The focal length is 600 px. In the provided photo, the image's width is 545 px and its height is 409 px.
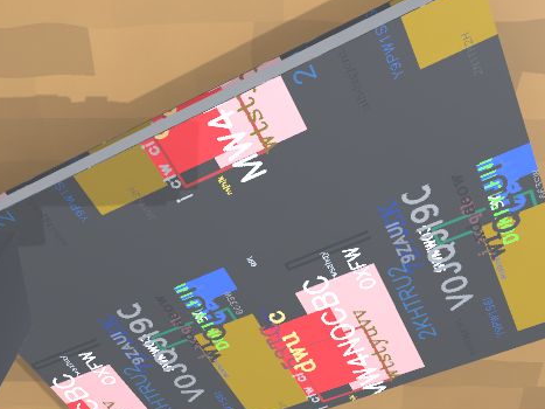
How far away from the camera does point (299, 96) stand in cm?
18.1

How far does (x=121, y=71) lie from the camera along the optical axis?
197mm

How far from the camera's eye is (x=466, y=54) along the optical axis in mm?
175

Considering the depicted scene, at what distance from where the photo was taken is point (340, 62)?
0.18m

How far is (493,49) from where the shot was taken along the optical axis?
6.86 inches

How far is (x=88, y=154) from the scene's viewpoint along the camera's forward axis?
0.21 meters

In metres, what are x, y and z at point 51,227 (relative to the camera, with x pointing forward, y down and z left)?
(0.203, 0.008, 0.075)

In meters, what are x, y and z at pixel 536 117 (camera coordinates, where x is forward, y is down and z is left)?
(0.206, -0.029, -0.088)

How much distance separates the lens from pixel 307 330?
22.7cm

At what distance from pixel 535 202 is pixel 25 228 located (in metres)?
0.17

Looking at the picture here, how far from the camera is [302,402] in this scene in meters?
0.25
